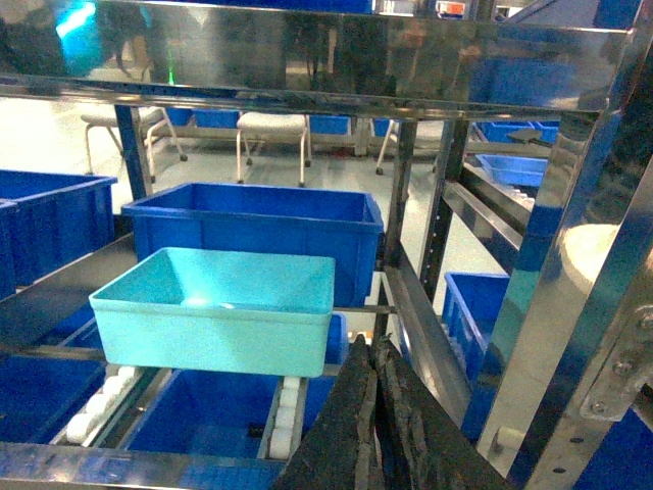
Operator: Depth reading at point (x=41, y=303)? Report lengths in mm. A rough figure will do.
Robot: roughly 699 mm
Operator: Depth estimate for point (x=610, y=207), please. Report lengths in mm. A rough figure will do.
Robot: roughly 237 mm
Operator: Need depth of point (x=405, y=424) from the camera. Report lengths in mm. A rough figure will do.
Robot: roughly 71 mm
Operator: Is it point (x=594, y=198) or point (x=414, y=321) that's closer to the camera?
Robot: point (x=594, y=198)
